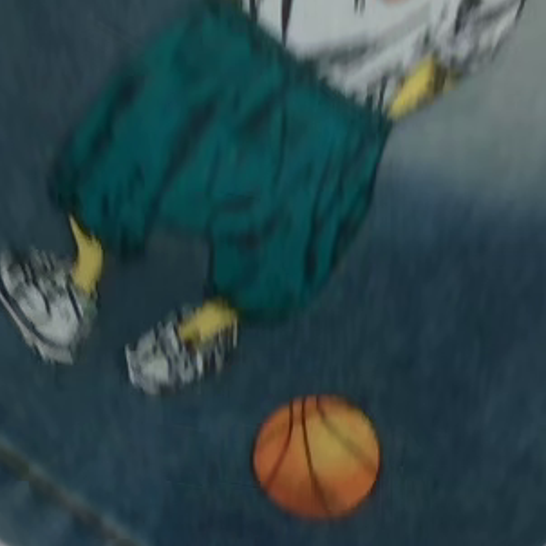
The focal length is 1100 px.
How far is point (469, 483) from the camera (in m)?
0.25
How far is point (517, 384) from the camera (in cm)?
24.5
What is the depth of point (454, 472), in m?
0.25
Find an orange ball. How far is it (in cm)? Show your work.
Location: (315, 458)
Edge pixels: (308, 396), (324, 520)
Size in the image = √((324 - 308)² + (520 - 396)²) = 125 px
Actual size ≈ 2.8 cm
Distance from the camera = focal length × actual size / size in the image = 1100 × 2.8 / 125 = 24.6 cm
